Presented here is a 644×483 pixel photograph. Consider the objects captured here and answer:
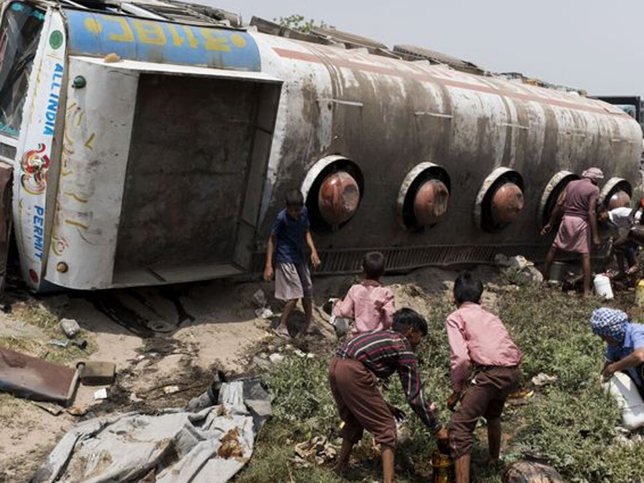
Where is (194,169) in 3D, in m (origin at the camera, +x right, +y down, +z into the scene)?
(-1.27, -0.72, 8.44)

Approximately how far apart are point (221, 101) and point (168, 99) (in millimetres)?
621

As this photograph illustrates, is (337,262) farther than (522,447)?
Yes

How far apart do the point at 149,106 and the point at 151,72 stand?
571mm

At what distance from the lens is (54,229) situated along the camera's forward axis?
750cm

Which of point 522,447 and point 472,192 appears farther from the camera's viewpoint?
point 472,192

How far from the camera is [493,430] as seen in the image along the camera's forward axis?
222 inches

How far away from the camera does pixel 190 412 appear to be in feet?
20.1

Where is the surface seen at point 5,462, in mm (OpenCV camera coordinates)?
(-2075, 1447, 5521)

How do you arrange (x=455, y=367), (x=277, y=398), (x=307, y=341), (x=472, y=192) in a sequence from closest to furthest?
(x=455, y=367), (x=277, y=398), (x=307, y=341), (x=472, y=192)

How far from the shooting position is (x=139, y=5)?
29.0 ft

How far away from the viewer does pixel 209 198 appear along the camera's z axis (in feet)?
28.5

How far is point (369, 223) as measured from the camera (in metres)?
9.81

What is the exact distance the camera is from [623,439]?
5.90 m

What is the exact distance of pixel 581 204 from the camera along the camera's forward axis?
36.8ft

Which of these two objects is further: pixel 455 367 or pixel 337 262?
pixel 337 262

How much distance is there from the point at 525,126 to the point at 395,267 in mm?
2883

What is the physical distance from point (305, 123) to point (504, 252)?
4.81m

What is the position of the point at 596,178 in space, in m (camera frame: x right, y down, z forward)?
(3.71, -0.85, 11.55)

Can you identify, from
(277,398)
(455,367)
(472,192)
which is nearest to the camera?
(455,367)

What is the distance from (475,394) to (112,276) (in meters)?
3.90

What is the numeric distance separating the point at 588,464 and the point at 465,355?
114 centimetres

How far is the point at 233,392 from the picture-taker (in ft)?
20.7
